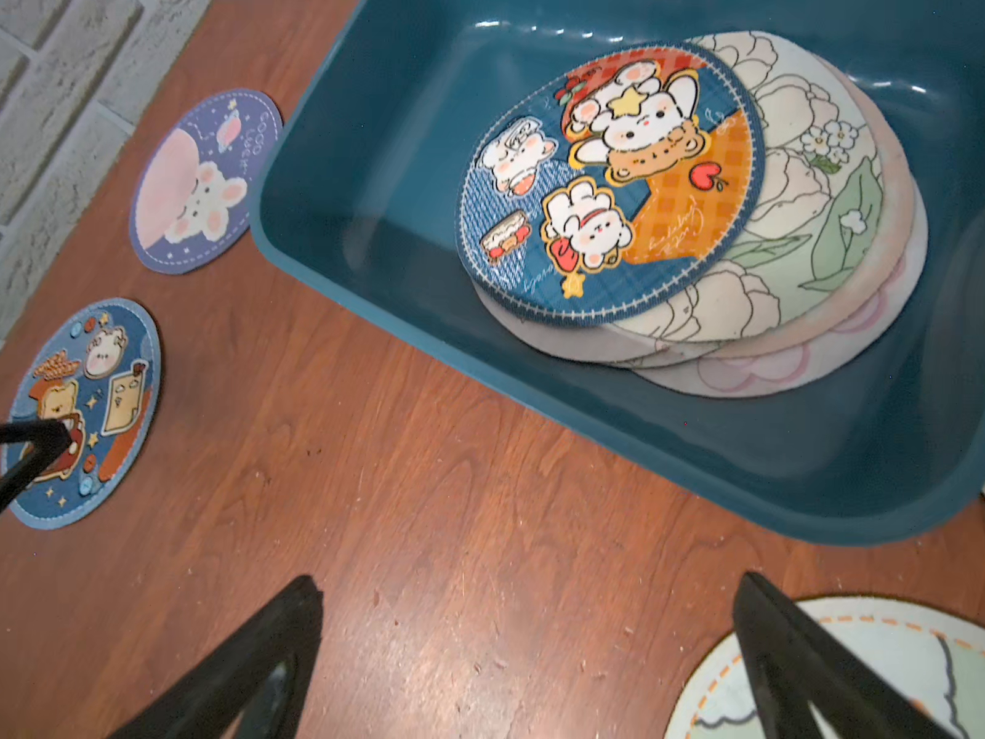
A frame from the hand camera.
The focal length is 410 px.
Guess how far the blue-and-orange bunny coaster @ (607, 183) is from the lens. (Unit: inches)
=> Maybe 9.2 inches.
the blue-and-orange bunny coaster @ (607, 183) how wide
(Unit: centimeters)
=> I'd put it at 17.8 centimeters.
